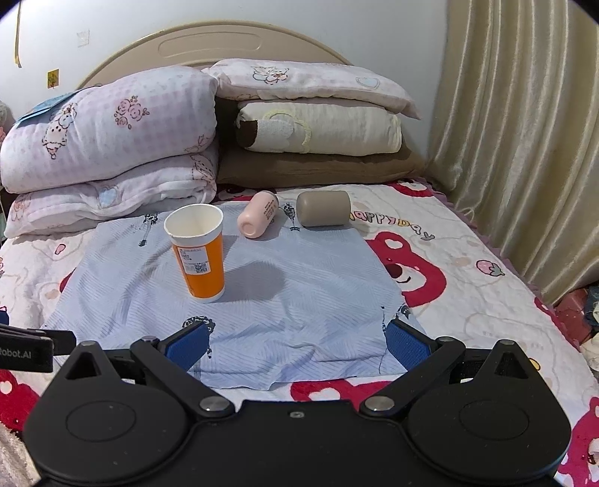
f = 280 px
**Question:** in the picture how much farther away the point at (x=320, y=26) is than the taupe cup located at (x=324, y=208)
(A) 28mm
(B) 134mm
(C) 62mm
(D) 292mm
**Answer:** (D)

**Question:** What's the depth of the pink cup located at (x=258, y=213) in this frame?
(A) 544mm
(B) 3898mm
(C) 2022mm
(D) 1049mm
**Answer:** (A)

**Question:** Tell me how far into the scene the bedspread located at (x=468, y=262) sits, measured from the camera.
(A) 580mm
(B) 929mm
**Answer:** (A)

**Question:** Estimate the distance between the camera and the point at (x=522, y=200).
(A) 1020mm
(B) 1541mm
(C) 2327mm
(D) 675mm
**Answer:** (D)

**Question:** Estimate the distance that separates the taupe cup located at (x=324, y=208) and the pink cup located at (x=258, y=213).
(A) 208mm
(B) 135mm
(C) 88mm
(D) 319mm
**Answer:** (B)

**Question:** What's the camera depth reading for the point at (x=391, y=38)?
(A) 1626mm
(B) 925mm
**Answer:** (B)

